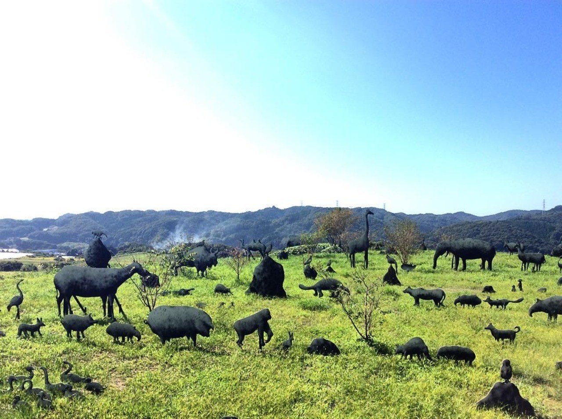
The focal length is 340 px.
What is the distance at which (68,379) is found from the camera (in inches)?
319

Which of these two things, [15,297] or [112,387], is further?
[15,297]

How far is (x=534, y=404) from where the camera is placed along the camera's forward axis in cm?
770

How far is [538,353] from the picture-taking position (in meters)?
10.4

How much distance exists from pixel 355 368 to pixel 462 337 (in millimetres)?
5152

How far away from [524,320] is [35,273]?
125ft

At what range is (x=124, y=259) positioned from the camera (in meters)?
54.9

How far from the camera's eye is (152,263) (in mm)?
17031

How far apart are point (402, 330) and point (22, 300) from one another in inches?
625

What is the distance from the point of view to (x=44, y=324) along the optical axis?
38.8ft

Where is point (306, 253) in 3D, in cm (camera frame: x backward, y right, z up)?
(-4591, 344, -594)

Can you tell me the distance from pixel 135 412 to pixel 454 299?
57.5ft

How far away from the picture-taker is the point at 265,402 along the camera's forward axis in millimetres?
7566

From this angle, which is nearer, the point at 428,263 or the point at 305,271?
the point at 305,271

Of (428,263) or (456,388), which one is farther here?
(428,263)

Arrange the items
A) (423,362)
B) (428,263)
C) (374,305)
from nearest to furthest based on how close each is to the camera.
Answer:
(423,362)
(374,305)
(428,263)

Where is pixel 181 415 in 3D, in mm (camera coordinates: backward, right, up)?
(-7012, -2076, -4285)

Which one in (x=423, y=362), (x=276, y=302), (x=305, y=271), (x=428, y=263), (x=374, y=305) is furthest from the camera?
(x=428, y=263)

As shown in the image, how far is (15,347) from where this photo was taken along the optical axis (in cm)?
1078

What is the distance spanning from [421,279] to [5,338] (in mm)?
24455

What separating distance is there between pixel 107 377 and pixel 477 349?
1116cm

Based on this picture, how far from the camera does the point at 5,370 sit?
29.1 ft

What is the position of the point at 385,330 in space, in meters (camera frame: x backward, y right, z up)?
(-13.45, 4.18, -4.81)
